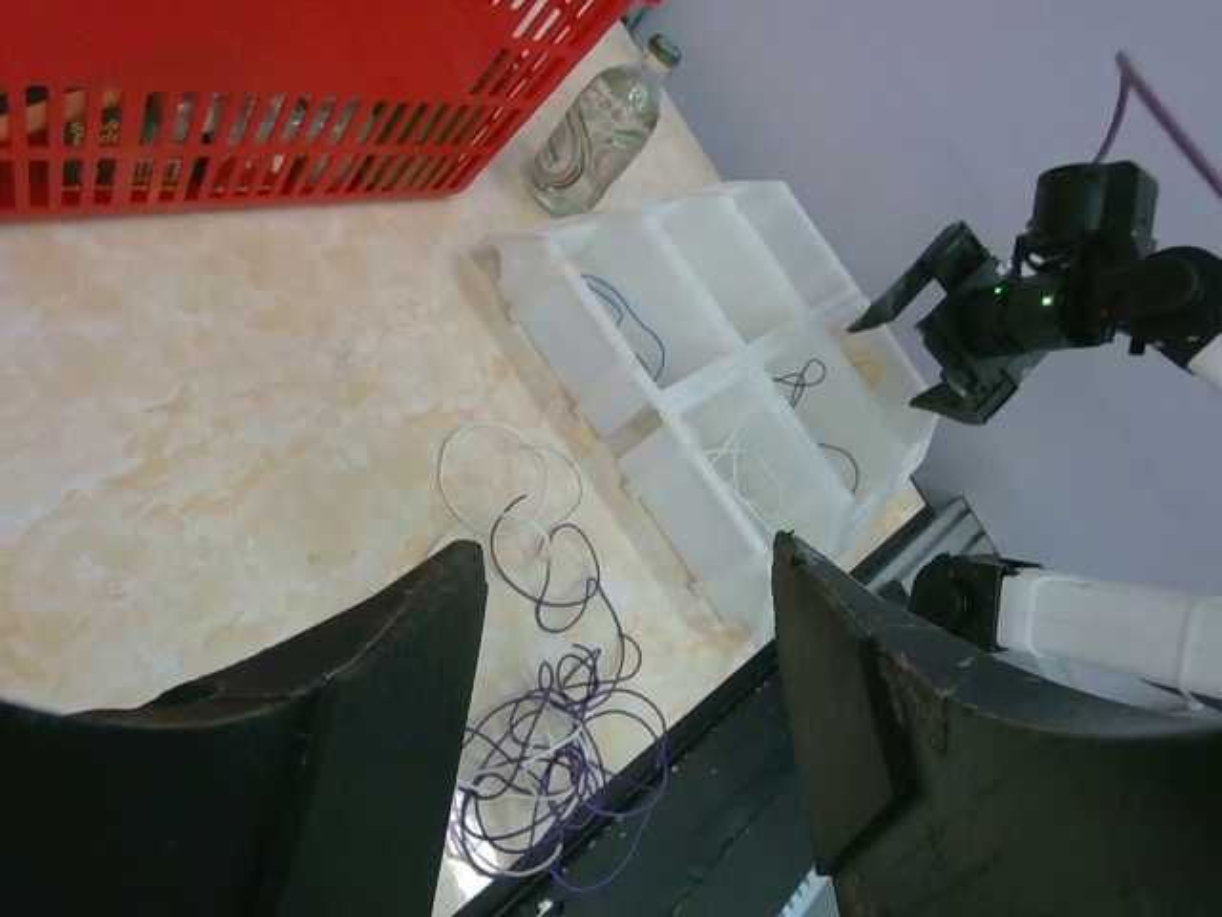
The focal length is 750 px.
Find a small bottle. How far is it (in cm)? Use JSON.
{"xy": [604, 128], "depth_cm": 57.9}
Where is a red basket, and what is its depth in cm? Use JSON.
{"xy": [218, 104], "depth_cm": 38.1}
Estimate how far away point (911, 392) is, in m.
0.76
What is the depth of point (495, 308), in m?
0.57
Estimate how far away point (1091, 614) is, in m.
0.48
